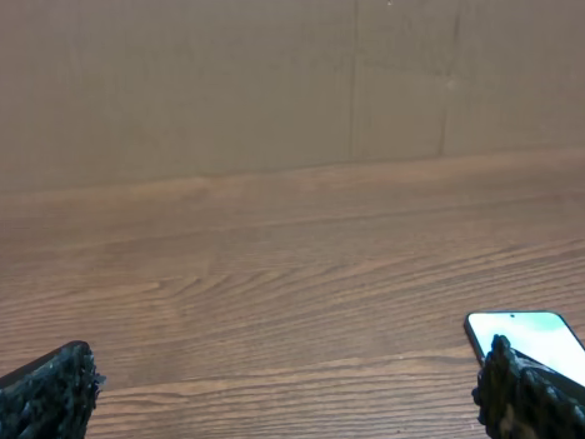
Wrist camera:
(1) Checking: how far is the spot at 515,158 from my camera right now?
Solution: It's roughly 24.4 inches from the lens.
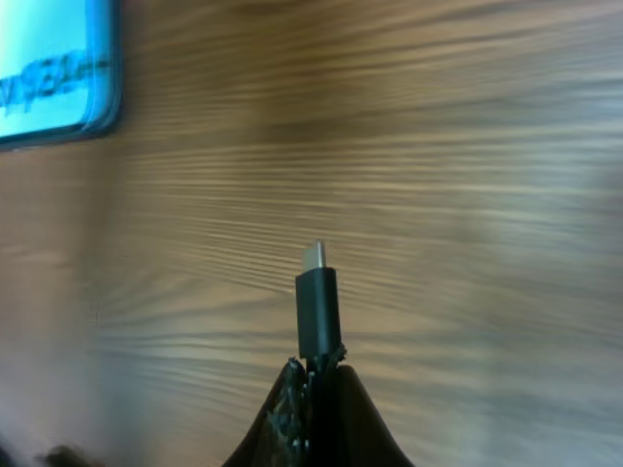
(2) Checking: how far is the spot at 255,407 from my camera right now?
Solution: It's roughly 10.1 inches from the lens.
